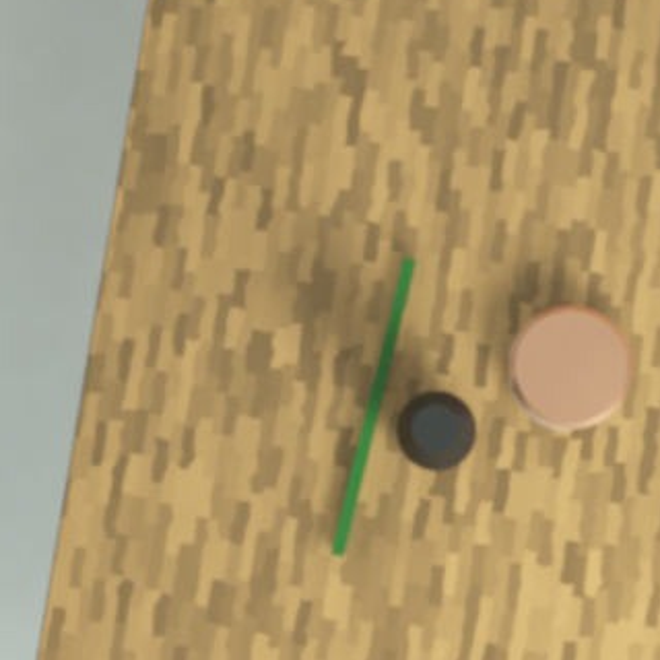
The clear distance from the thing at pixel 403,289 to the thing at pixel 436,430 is 1.7cm.
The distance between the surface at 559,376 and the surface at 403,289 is 12.7cm.
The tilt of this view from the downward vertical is 7 deg.
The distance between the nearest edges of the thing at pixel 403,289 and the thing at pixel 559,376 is 7.9cm.
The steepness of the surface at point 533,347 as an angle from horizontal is 1 deg.
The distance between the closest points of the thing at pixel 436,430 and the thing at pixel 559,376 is 3.4cm.
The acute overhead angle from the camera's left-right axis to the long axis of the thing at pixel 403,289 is 76 deg.
